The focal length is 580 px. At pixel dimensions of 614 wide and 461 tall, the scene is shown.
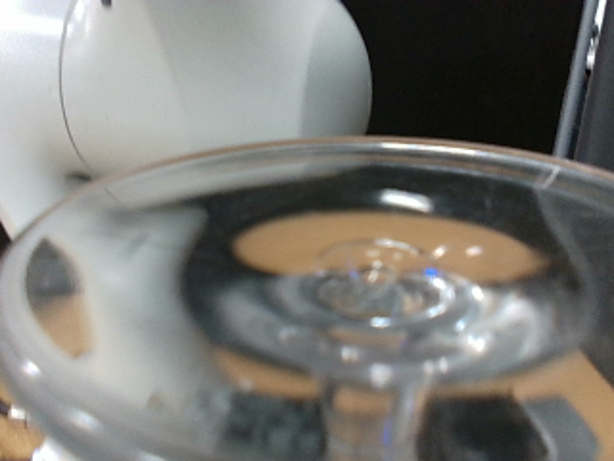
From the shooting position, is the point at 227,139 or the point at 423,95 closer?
the point at 227,139

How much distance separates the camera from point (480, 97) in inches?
26.42

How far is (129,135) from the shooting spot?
0.273 m

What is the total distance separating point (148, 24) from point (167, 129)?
0.150 feet

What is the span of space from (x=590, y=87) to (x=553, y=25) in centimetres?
8.2

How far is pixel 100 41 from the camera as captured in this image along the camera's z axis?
262mm

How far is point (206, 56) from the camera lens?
261mm

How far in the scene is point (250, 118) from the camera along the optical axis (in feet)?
0.879

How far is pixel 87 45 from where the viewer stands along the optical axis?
0.263m

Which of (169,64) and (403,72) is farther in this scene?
(403,72)

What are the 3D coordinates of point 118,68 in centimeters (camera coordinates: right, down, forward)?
(-8.9, -7.2, 26.4)

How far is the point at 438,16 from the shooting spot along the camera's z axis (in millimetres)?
634

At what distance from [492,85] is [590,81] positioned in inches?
4.35

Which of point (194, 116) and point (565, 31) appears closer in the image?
point (194, 116)

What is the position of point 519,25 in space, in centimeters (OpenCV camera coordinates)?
(22.1, -22.2, 64.6)

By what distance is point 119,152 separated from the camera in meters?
0.277

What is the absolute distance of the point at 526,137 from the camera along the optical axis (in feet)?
2.287

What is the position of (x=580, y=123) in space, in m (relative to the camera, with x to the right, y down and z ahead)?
(0.308, -0.123, 0.691)

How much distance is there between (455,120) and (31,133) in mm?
503

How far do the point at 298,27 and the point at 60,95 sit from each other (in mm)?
113
